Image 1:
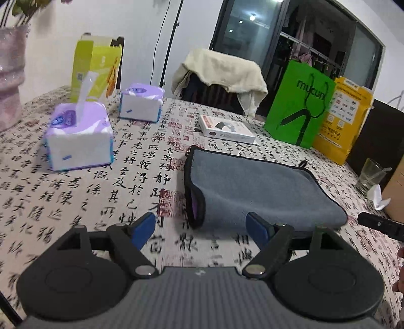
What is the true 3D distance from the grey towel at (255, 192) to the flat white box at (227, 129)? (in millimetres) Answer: About 217 millimetres.
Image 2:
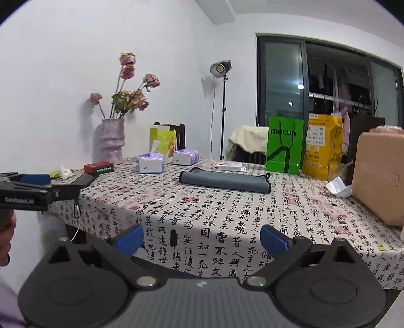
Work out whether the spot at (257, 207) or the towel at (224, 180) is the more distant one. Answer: The towel at (224, 180).
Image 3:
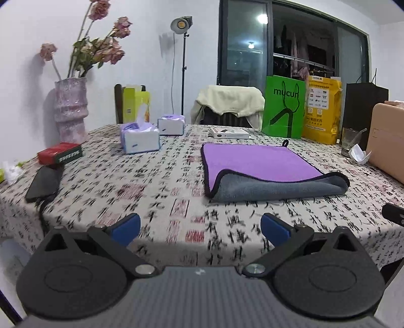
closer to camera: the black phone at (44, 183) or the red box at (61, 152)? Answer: The black phone.
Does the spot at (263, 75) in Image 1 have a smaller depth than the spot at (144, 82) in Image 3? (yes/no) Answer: No.
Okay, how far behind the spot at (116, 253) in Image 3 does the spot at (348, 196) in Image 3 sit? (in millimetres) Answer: About 231 millimetres.
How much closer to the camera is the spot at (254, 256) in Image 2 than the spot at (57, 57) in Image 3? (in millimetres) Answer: 141 millimetres.
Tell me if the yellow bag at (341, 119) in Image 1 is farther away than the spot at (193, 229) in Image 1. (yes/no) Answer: Yes.
